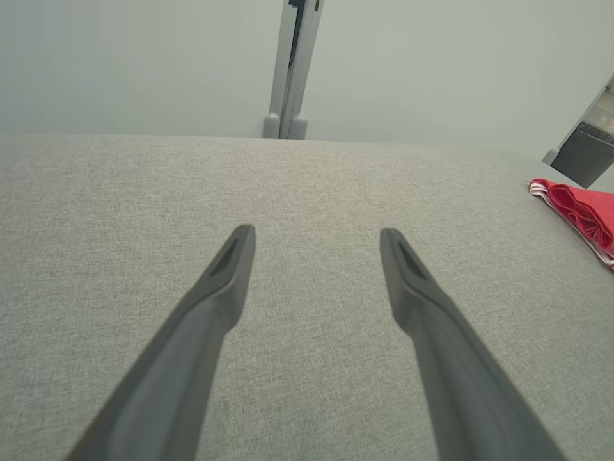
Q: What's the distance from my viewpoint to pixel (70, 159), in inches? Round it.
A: Its depth is about 11 in.
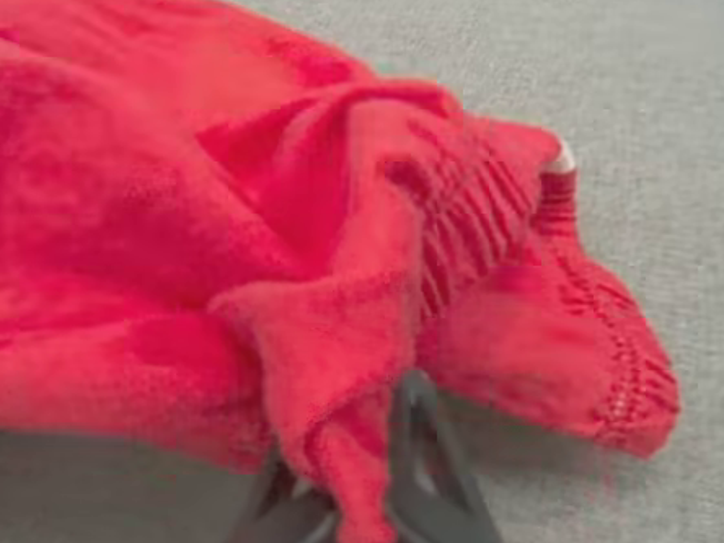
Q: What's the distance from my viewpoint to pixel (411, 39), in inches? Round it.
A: Its depth is about 11 in.
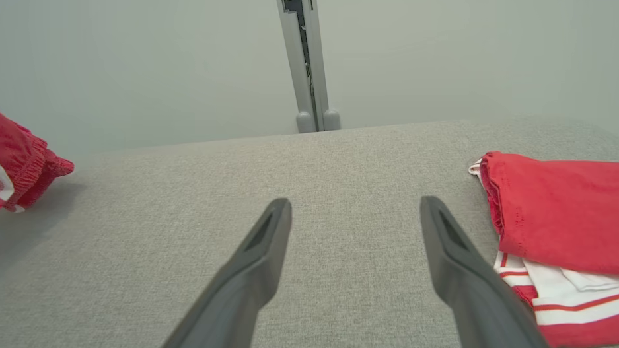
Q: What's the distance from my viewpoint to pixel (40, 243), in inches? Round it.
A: Its depth is about 14 in.
